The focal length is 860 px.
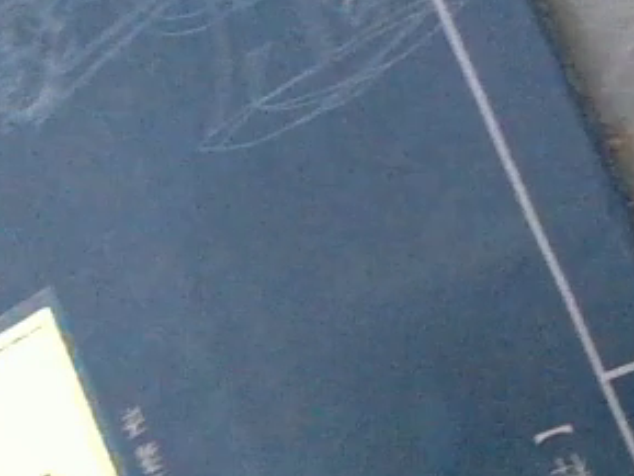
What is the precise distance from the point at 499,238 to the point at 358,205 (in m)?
0.021

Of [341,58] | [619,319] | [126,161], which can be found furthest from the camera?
[126,161]

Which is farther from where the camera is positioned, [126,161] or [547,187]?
[126,161]

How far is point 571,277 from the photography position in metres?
0.098

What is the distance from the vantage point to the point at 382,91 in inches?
4.41

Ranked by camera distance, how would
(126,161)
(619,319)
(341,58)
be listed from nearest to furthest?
(619,319), (341,58), (126,161)

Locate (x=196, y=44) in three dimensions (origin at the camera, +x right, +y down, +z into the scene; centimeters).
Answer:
(-1.7, -2.8, 13.0)

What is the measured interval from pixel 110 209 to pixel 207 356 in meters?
0.029

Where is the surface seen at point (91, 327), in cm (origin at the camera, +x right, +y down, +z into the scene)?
(-3.5, 1.4, 14.5)

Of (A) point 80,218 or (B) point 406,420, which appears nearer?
(B) point 406,420

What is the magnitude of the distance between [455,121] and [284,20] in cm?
3.0

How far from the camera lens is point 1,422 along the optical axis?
15.9 centimetres

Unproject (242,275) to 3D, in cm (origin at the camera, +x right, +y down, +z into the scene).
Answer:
(-1.0, 0.5, 12.7)

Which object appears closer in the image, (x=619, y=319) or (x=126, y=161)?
(x=619, y=319)

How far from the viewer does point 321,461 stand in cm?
12.0

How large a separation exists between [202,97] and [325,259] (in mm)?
31

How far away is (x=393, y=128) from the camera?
111 millimetres

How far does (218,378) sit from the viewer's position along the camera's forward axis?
130mm

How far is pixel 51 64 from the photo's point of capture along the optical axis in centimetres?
14.8

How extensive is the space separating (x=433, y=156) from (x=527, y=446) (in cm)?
3.8

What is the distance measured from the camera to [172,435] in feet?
0.445

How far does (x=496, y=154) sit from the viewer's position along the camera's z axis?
0.338 feet

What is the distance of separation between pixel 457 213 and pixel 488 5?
2.6 cm
